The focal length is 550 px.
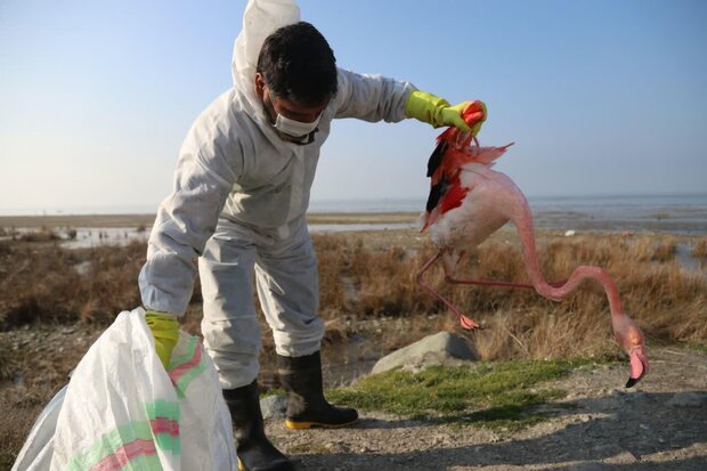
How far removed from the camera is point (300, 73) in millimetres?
2316

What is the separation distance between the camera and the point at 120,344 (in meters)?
2.04

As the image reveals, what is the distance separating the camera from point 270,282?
344 cm

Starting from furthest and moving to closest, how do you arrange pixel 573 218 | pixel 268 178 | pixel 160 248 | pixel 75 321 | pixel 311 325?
pixel 573 218
pixel 75 321
pixel 311 325
pixel 268 178
pixel 160 248

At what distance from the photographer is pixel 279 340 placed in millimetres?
3568

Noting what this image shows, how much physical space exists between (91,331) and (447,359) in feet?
16.8

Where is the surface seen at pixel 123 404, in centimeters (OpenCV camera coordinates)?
(-81, 59, 194)

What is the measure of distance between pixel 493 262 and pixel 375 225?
1871 centimetres

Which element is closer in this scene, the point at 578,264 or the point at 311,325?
the point at 311,325

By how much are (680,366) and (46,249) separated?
50.6 feet

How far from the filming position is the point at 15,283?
936 centimetres

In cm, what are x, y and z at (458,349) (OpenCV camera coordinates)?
(104, 112, 540)

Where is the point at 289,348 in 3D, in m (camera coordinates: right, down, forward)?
(-0.42, 0.73, 3.55)

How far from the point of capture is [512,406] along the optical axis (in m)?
3.70

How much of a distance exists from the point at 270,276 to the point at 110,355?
57.9 inches

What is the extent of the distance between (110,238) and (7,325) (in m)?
14.7

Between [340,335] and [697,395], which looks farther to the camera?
[340,335]

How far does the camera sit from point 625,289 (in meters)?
7.60

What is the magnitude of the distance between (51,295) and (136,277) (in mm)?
1318

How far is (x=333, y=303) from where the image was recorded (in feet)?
26.4

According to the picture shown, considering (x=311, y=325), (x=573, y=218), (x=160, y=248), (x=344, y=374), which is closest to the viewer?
(x=160, y=248)

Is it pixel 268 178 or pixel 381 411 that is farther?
pixel 381 411

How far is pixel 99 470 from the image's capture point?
1.82 m
